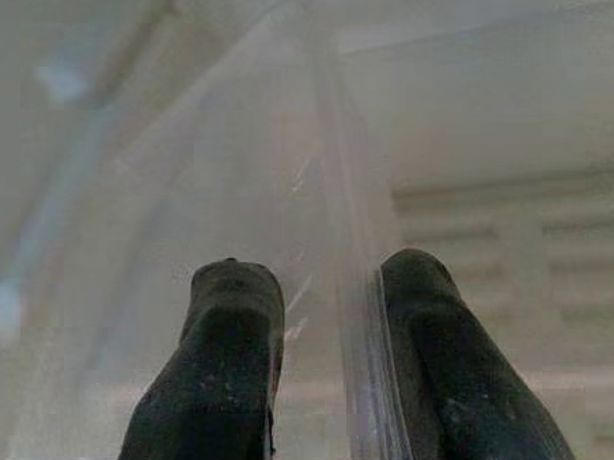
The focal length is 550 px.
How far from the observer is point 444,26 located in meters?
0.314

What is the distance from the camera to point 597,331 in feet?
1.055

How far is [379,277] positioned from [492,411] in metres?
0.037

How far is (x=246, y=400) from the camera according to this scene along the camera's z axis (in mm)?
62

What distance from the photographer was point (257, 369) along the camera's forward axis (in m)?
0.067

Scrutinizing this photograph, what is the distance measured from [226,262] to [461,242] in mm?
313

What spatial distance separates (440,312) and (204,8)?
28.1cm

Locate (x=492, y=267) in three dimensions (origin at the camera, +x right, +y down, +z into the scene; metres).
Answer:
(0.122, 0.026, 0.364)

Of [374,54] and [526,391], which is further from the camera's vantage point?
[374,54]

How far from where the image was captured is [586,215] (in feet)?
1.241

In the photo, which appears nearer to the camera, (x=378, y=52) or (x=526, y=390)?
(x=526, y=390)

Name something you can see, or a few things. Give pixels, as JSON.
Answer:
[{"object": "clear plastic tray", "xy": [359, 396]}]

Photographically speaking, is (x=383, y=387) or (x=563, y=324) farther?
(x=563, y=324)

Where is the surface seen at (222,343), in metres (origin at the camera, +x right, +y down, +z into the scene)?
(-0.011, 0.015, 0.068)

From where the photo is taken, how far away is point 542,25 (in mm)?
308

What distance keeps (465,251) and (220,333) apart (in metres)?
0.328

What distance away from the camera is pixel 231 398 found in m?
0.061

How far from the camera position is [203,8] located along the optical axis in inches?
12.26
